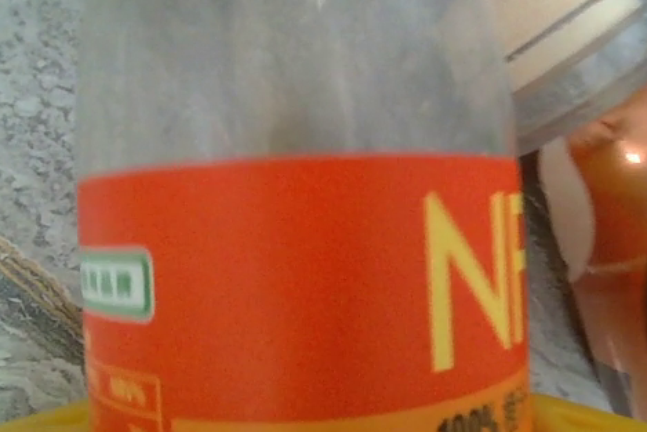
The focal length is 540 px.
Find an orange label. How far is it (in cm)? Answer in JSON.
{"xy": [297, 287], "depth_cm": 5.2}
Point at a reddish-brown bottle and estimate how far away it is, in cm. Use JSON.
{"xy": [640, 233], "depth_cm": 9.3}
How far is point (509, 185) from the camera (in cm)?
6.5
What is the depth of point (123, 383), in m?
0.06
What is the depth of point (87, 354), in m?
0.07
